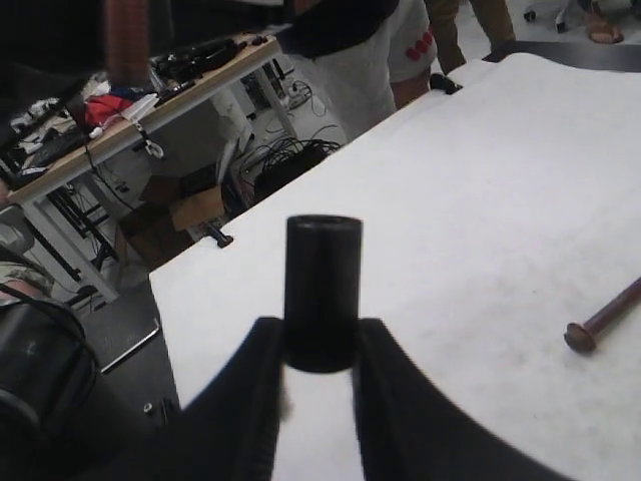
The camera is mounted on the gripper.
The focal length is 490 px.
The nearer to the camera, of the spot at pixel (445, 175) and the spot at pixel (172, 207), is the spot at pixel (445, 175).
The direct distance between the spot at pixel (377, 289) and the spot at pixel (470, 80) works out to 16.6 in.
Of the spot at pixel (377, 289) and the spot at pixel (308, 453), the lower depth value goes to the spot at pixel (308, 453).
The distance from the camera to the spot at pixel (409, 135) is 26.7 in.
